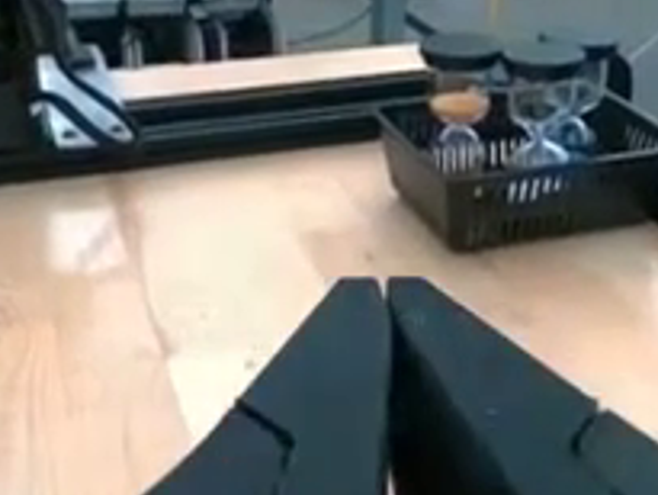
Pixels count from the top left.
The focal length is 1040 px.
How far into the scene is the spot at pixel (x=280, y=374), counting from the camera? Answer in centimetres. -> 8.1 centimetres
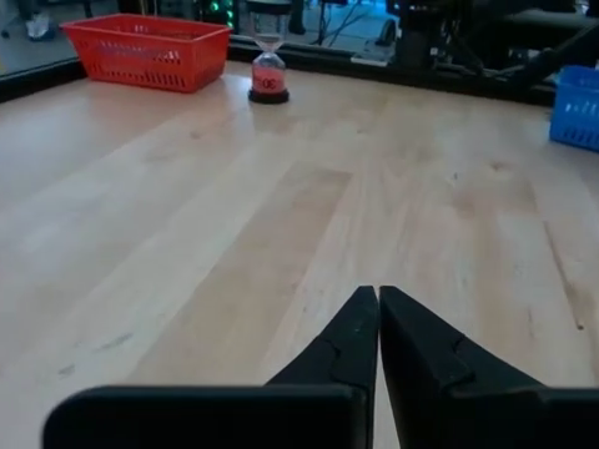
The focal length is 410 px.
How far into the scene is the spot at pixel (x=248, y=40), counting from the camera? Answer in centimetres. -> 61.8 centimetres
